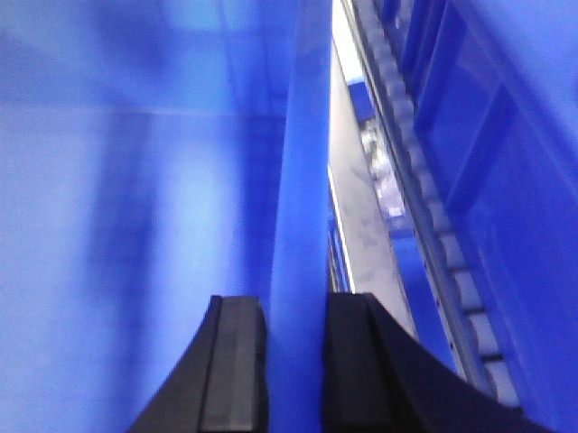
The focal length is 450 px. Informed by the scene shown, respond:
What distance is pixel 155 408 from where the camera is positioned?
73 millimetres

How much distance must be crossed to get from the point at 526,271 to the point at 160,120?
277 mm

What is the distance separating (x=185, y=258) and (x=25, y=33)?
0.184 meters

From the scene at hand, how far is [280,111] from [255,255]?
0.410ft

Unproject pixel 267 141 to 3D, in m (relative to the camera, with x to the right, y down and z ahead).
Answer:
(-0.016, -0.048, 0.345)

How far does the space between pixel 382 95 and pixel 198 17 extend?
284 millimetres

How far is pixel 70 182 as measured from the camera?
1.075 feet

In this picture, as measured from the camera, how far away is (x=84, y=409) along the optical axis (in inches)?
9.93

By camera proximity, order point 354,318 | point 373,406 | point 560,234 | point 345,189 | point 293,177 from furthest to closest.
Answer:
point 345,189 > point 560,234 > point 293,177 > point 354,318 > point 373,406

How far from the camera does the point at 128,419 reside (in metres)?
0.251

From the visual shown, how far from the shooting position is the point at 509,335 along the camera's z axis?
0.308 meters

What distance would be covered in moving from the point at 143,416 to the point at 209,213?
24.1 centimetres

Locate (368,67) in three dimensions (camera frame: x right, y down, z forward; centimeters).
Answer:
(9.8, -16.7, 55.0)

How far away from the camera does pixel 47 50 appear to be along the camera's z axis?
0.309 metres

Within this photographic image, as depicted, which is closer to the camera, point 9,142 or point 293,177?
point 293,177

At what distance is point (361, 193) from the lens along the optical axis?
392 millimetres

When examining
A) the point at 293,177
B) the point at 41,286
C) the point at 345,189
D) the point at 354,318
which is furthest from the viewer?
the point at 345,189

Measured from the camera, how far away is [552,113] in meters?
0.186

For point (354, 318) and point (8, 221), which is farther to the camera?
point (8, 221)

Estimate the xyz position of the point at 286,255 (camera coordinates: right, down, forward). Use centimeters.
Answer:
(-0.1, 1.4, 11.9)

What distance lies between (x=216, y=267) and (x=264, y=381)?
7.90 inches

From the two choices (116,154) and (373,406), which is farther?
(116,154)

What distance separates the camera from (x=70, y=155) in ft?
1.109
